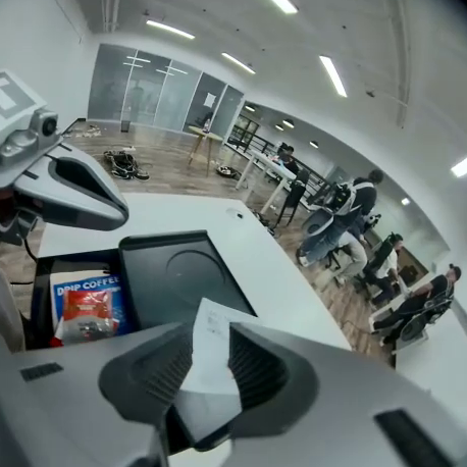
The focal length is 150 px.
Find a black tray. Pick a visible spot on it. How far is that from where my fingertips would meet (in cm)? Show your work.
Where the fingertips would meet: pixel (203, 318), depth ≈ 10.7 cm
Black tray: pixel (171, 271), depth ≈ 19.0 cm
Ahead = object depth - fingertip depth = 19.0 - 10.7 = 8.3 cm
Right of the fingertips ≈ -4.5 cm
Down from the fingertips ≈ -2.1 cm
Distance = sqrt(ahead^2 + right^2 + down^2) = sqrt(8.3^2 + (-4.5)^2 + (-2.1)^2) = 9.7 cm
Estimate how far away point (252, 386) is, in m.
0.073
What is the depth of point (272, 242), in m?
0.472
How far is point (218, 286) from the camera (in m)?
0.203
